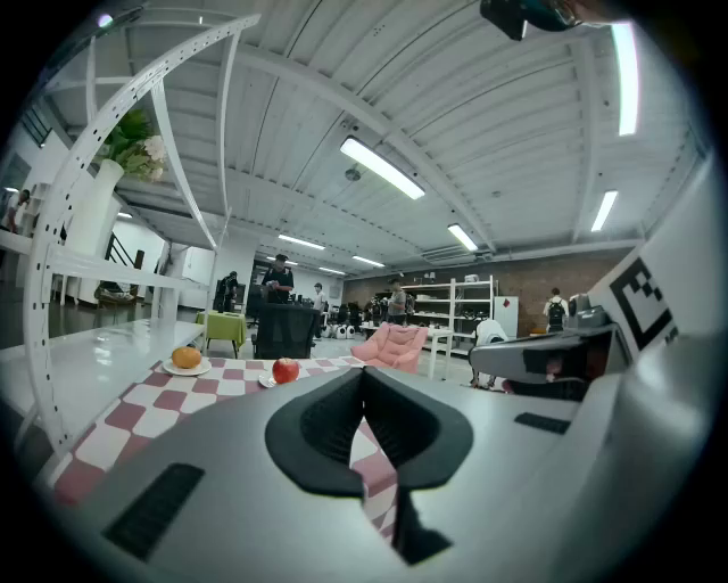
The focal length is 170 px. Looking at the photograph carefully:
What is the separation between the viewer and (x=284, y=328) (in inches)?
52.14

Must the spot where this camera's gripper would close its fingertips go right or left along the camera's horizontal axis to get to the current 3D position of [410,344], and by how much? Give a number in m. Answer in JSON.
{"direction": "right", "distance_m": 0.521}

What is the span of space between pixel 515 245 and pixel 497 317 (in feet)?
6.480

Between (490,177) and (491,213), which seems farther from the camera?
(491,213)

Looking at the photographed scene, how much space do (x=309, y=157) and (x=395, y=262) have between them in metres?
4.125

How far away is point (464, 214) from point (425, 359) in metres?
2.947

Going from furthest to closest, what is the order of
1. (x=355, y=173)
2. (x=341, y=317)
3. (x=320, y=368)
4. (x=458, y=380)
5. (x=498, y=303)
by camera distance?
(x=341, y=317), (x=498, y=303), (x=458, y=380), (x=355, y=173), (x=320, y=368)

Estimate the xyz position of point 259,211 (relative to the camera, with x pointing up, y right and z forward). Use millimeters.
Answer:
(1680, -2271, 3247)

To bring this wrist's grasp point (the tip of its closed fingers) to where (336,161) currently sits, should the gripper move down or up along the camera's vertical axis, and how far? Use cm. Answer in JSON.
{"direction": "up", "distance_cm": 175.2}

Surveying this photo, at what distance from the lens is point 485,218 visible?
2.762 m

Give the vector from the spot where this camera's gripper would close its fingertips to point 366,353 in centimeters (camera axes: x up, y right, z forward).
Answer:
(-68.3, 2.7, 173.8)

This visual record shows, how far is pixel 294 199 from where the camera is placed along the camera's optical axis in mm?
2631

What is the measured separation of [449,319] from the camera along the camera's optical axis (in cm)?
413.7

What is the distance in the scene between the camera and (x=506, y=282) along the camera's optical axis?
3619mm

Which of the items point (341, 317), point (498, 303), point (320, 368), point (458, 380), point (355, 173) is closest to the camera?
point (320, 368)

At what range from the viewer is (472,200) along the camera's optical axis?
2.399 meters

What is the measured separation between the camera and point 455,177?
197.8 cm

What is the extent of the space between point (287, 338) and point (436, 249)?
443.7 centimetres

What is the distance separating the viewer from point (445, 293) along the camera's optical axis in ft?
15.132

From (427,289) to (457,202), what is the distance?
3.166 m

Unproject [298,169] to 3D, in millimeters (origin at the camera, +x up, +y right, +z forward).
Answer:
(1736, -950, 2128)

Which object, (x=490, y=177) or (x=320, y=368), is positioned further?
(x=490, y=177)

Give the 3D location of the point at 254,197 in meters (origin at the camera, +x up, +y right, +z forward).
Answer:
(1.731, -2.096, 2.742)

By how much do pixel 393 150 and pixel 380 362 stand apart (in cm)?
252.1

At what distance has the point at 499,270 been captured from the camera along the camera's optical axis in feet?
12.492

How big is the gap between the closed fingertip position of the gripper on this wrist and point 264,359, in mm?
1550

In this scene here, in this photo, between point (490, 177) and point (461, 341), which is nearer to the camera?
point (490, 177)
